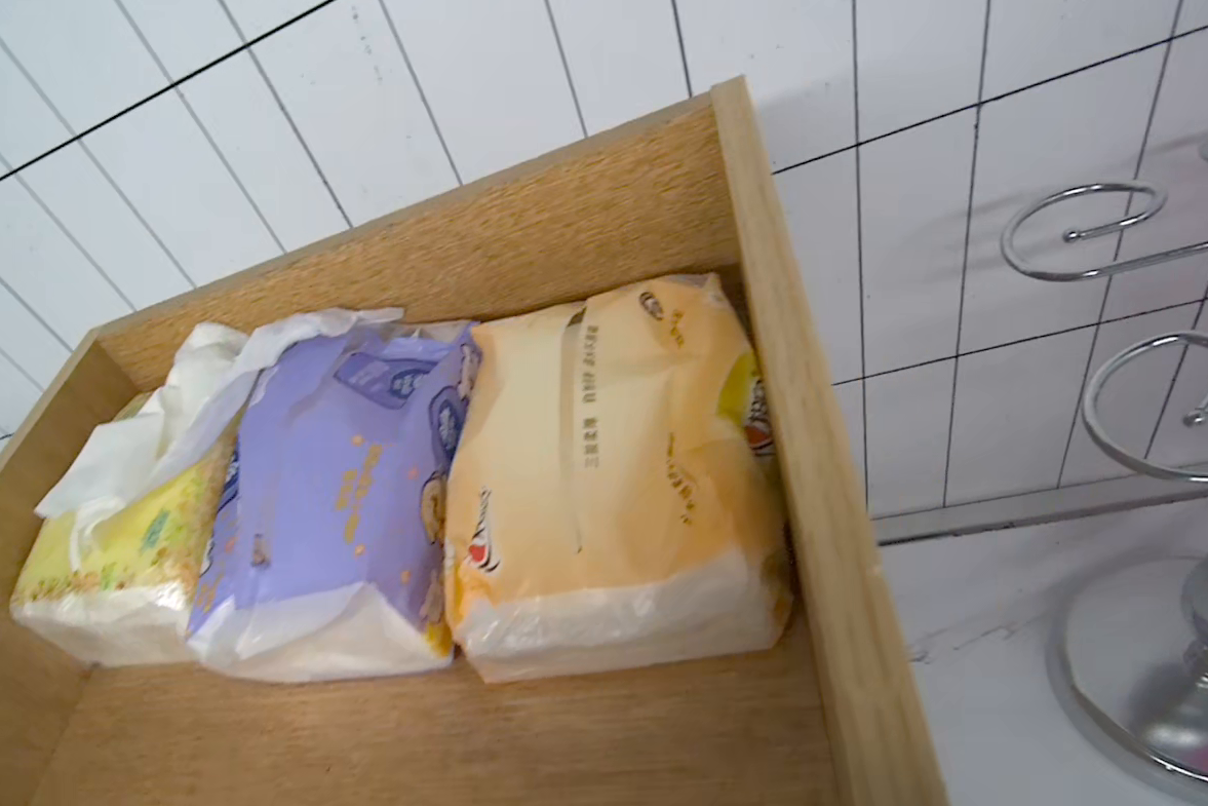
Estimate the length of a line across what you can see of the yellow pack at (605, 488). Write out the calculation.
True size ≈ 12.3 cm
Edge pixels: (580, 302), (629, 665)
Size in the image = √((629 − 580)² + (665 − 302)²) = 366 px
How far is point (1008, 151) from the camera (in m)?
0.36
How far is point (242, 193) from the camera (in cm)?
43.7
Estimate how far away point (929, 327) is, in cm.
44.4
